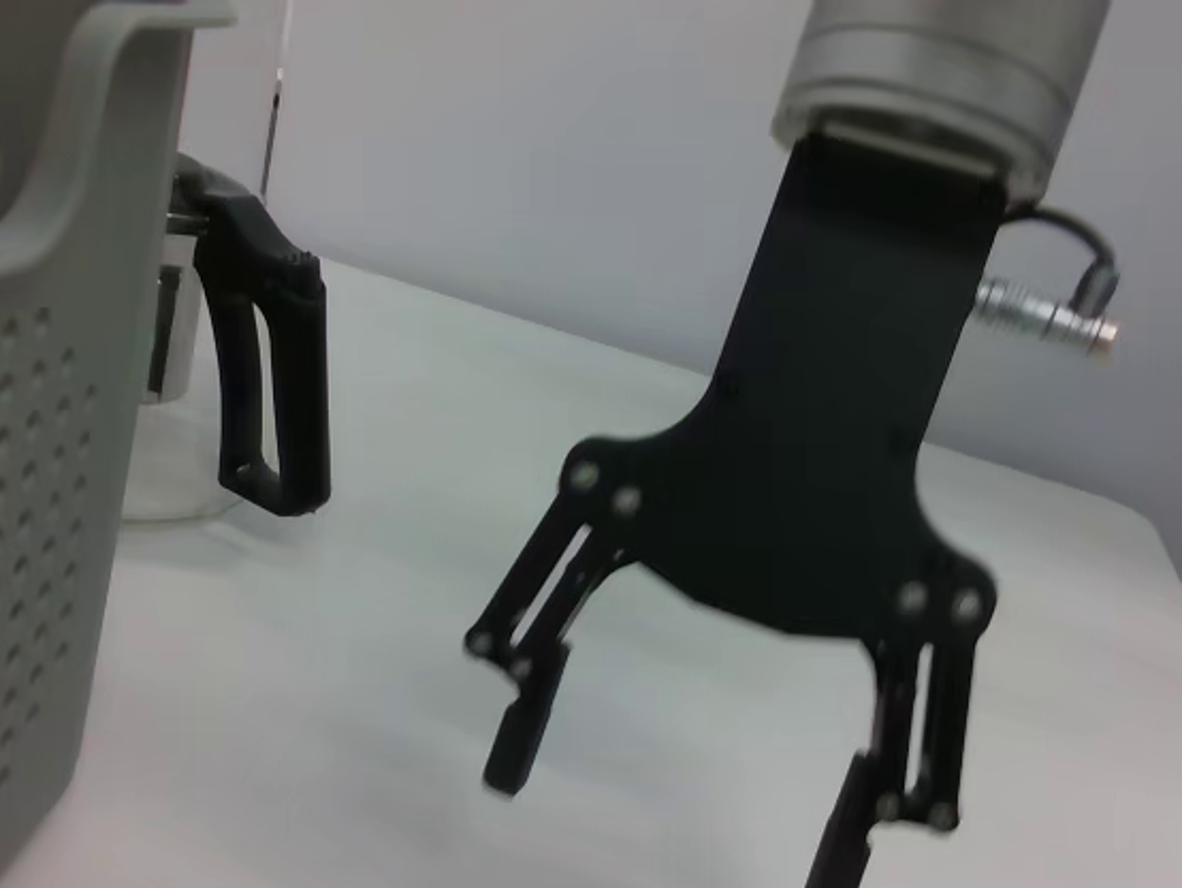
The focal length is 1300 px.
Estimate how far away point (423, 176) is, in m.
0.85
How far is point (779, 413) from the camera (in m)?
0.26
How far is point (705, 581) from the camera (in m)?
0.27
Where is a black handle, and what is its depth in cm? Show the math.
Location: (250, 265)
Opposite edges: (245, 190), (289, 514)
Size in the image = √((289 − 245)² + (514 − 190)²) = 327 px
Real size ≈ 11.1 cm
Depth = focal length × real size / size in the image = 1300 × 11.1 / 327 = 44.1 cm
